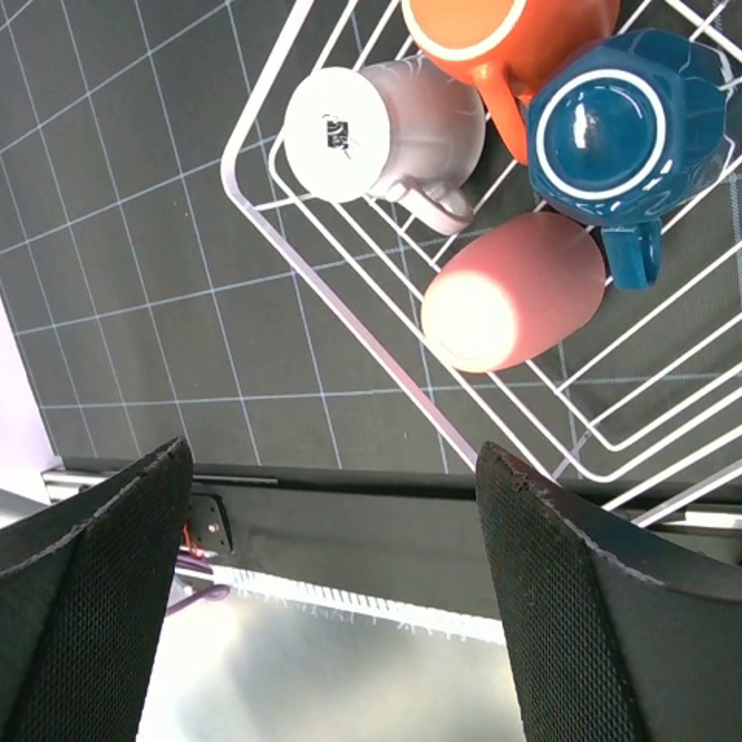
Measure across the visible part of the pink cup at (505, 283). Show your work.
Real size ≈ 6.5 cm
Opposite edges: (480, 239), (545, 350)
Apparent size = √((545 - 480)² + (350 - 239)²) = 129 px
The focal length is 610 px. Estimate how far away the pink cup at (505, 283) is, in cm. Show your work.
Depth = focal length × real size / apparent size = 610 × 6.5 / 129 = 30.7 cm
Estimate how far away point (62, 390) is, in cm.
80.7
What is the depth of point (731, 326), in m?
0.338
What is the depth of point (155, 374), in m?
0.674
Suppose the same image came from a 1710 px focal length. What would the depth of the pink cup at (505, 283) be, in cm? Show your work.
Depth = focal length × real size / apparent size = 1710 × 6.5 / 129 = 86.2 cm
